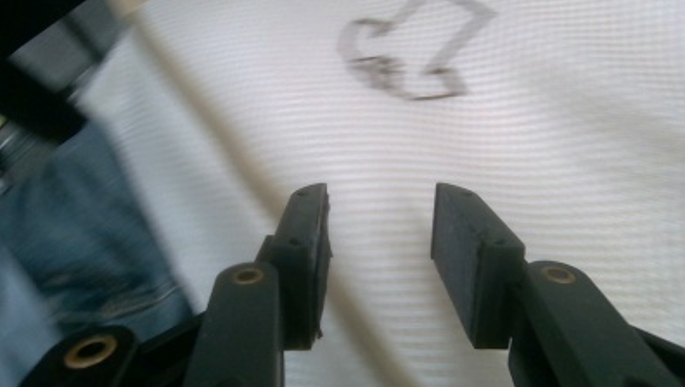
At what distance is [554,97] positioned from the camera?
0.485 feet

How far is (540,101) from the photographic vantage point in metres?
0.149

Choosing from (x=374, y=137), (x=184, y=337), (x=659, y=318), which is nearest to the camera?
(x=184, y=337)

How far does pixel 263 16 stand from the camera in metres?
0.208

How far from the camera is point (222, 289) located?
0.064m

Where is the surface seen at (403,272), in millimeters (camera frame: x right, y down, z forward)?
(24, 30, 146)

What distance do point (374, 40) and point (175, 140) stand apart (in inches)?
4.56

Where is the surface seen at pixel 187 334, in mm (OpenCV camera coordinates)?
(-25, 23, 61)

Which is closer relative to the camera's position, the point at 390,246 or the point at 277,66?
the point at 390,246

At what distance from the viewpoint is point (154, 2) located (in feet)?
0.784

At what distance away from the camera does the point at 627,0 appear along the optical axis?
0.149m

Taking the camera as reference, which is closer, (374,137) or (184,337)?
(184,337)

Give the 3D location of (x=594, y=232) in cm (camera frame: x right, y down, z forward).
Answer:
(8.8, 1.4, 13.0)

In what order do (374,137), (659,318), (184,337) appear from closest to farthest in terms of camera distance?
1. (184,337)
2. (659,318)
3. (374,137)

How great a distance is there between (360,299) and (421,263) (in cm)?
2.8

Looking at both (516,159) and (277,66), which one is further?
(277,66)

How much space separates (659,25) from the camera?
0.470 feet

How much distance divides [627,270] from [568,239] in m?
0.019

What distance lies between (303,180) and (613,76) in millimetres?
133

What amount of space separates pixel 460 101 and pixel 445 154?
25 millimetres

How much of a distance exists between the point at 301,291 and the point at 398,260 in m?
0.082

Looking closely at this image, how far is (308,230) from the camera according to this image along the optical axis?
7.9 cm

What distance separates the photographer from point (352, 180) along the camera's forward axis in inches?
6.60
